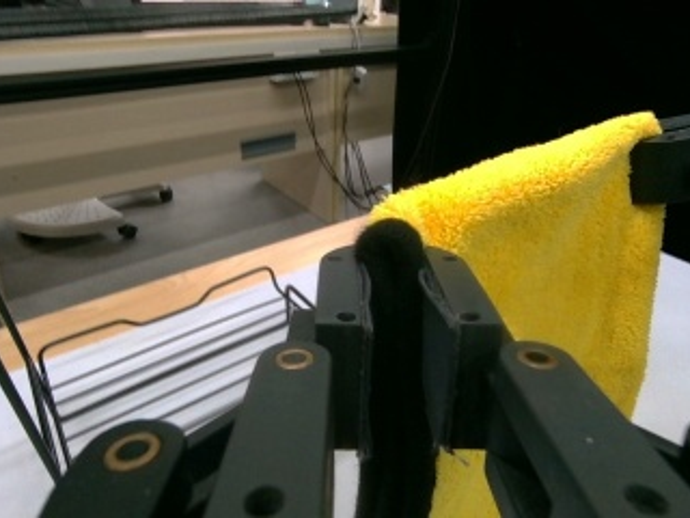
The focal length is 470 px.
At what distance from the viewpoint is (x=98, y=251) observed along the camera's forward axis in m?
1.633

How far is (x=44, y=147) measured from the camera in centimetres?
118.0

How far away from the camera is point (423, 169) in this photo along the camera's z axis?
1611 mm

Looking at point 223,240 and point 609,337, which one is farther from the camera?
point 223,240

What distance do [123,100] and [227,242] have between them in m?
0.620

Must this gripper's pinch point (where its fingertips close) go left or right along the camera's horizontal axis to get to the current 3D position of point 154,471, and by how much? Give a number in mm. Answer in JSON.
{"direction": "left", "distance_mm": 31}

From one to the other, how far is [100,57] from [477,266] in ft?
4.204

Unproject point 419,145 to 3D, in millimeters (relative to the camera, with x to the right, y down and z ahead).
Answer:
(247, -379, 1563)

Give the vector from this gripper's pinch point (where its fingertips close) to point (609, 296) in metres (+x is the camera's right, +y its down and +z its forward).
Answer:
(0.089, 0.008, 0.062)

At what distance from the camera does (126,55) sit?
115.4 cm

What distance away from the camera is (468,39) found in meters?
1.399

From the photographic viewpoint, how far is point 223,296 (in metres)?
0.472

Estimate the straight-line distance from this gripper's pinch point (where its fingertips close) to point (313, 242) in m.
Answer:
0.492

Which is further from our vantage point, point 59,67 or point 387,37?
point 387,37

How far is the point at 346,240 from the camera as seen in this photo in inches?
23.92

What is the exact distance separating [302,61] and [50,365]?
996 millimetres

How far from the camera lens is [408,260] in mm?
94

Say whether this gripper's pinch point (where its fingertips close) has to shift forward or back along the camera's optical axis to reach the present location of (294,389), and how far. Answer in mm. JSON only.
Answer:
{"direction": "back", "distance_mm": 50}

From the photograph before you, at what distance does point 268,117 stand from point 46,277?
0.885m

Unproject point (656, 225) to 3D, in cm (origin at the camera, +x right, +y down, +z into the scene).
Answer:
(11.3, -1.2, 17.0)

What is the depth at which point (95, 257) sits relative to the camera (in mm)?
1595

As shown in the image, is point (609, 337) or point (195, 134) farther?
point (195, 134)

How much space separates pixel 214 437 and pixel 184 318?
1.304ft

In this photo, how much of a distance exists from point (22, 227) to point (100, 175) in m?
0.543

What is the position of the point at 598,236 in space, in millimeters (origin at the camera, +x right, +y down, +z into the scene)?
(88, -8, 163)

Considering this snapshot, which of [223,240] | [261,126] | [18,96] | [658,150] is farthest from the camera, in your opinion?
[223,240]

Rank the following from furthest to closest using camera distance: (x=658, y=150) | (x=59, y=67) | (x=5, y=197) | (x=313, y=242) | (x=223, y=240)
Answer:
1. (x=223, y=240)
2. (x=5, y=197)
3. (x=59, y=67)
4. (x=313, y=242)
5. (x=658, y=150)
